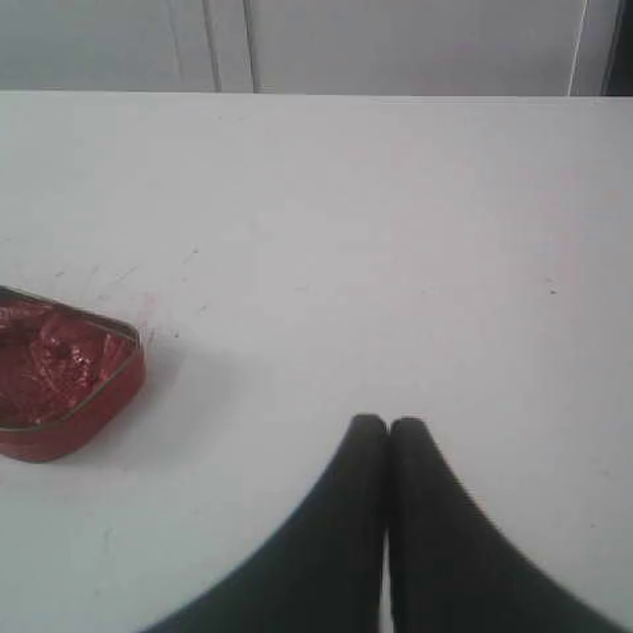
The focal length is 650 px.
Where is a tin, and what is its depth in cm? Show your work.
Location: (41, 373)
Edges: (56, 301), (56, 458)
Size in the image = 458 - 301 = 157 px
True size ~ 5.6 cm
Distance from the camera = focal length * true size / size in the image = 650 * 5.6 / 157 = 23.2 cm
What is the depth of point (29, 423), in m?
0.207
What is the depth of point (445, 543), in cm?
7.6
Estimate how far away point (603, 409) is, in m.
0.236
